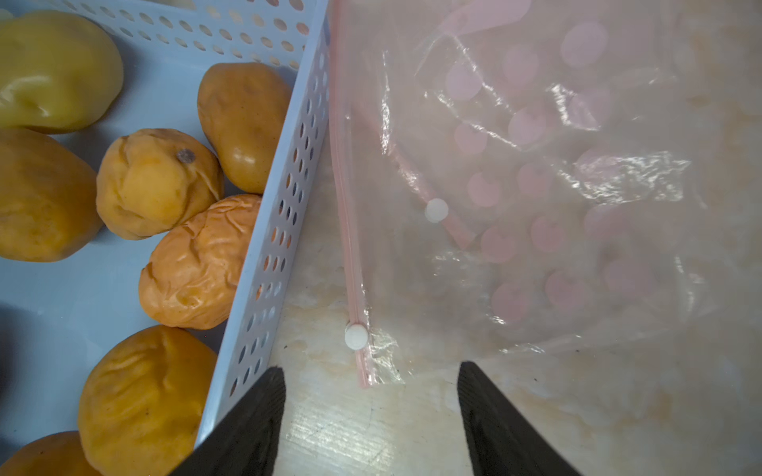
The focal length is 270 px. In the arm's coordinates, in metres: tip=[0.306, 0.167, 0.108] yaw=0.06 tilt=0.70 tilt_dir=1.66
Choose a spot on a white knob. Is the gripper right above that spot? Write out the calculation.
White knob: pixel (356, 335)
Spot straight below the gripper: (376, 340)
Offset right in the image: about -0.014 m
Offset up in the image: about 0.004 m
Image right, in the arm's axes = (cos(yaw), sin(yaw)) = (cos(0.06), sin(0.06)) = (0.998, 0.060)
Image up, in the arm's axes = (-sin(yaw), cos(yaw)) = (-0.060, 0.998)
Move = offset right * image right + offset up * image up = -0.014 * (0.998, 0.060) + 0.004 * (-0.060, 0.998) = (-0.014, 0.003) m
New position = tip + move = (0.306, 0.167) + (-0.014, 0.003) = (0.292, 0.170) m
Distance to move = sqrt((-0.014)^2 + 0.003^2) = 0.014 m
Lined up (within 0.02 m)? 0.014 < 0.02, so yes
